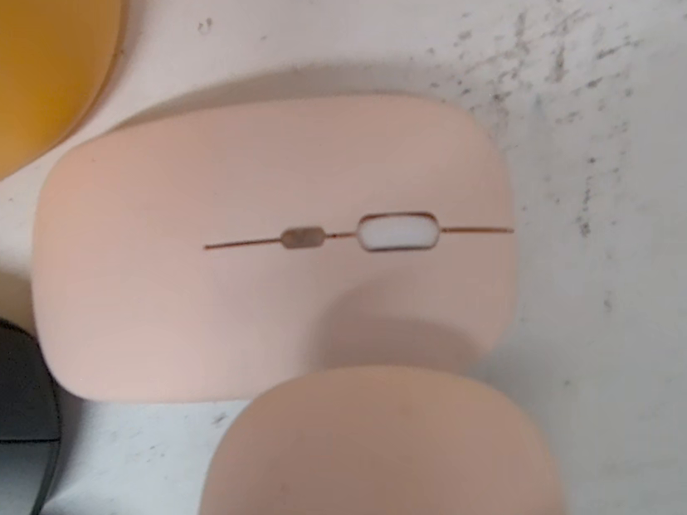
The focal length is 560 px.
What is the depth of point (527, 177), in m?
0.126
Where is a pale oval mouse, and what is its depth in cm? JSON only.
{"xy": [278, 240], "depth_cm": 10.8}
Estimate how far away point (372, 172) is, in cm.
10.9
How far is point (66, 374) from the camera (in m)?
0.122
